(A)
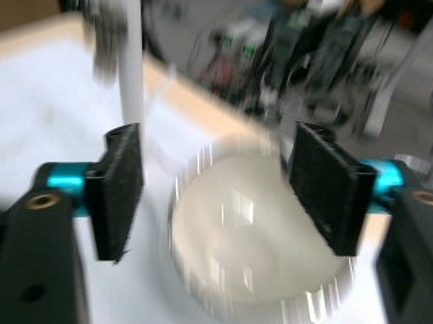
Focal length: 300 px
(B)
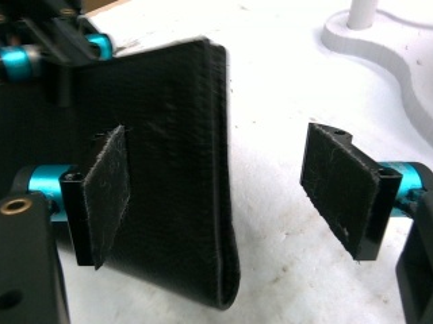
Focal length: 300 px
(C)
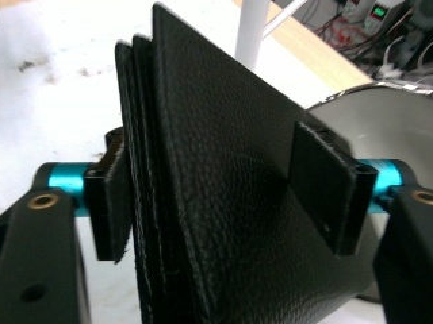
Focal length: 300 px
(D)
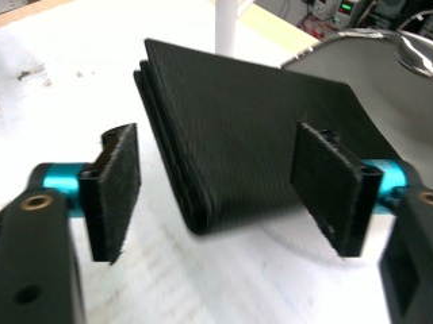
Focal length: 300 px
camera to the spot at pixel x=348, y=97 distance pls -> ~0.24 m.
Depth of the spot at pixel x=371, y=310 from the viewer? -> ~0.20 m.
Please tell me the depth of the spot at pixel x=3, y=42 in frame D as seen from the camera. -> ~0.39 m.
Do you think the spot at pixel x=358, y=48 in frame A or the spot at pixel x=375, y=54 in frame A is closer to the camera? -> The spot at pixel x=358, y=48 in frame A.
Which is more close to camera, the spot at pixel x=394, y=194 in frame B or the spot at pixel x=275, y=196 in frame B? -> The spot at pixel x=394, y=194 in frame B.
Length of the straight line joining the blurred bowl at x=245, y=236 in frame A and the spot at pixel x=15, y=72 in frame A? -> ~0.41 m.
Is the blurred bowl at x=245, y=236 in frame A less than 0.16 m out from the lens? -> Nope.
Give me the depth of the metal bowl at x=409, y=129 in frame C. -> ~0.20 m.
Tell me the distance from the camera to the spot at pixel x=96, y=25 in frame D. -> ~0.41 m.
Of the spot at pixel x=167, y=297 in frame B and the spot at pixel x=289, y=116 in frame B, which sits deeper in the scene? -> The spot at pixel x=289, y=116 in frame B.
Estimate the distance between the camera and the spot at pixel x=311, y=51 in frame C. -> ~0.36 m.
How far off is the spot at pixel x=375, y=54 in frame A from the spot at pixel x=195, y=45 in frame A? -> ~1.09 m.
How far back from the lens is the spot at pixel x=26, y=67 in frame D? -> ~0.36 m.
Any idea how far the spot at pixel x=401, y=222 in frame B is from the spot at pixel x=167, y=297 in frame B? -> ~0.13 m.
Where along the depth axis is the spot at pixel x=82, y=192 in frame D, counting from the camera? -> ~0.07 m.
